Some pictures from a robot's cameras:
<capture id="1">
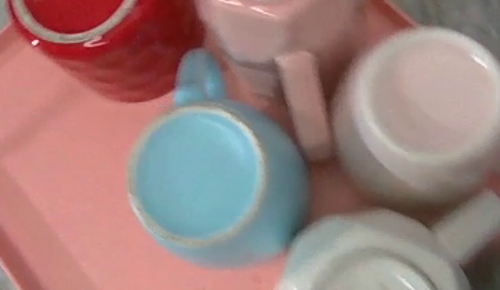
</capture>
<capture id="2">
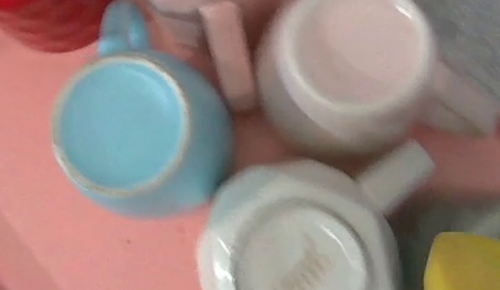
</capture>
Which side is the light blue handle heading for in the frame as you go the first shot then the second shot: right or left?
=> left
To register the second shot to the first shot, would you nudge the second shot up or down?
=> down
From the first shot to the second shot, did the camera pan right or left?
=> right
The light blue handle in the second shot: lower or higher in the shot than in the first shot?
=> higher
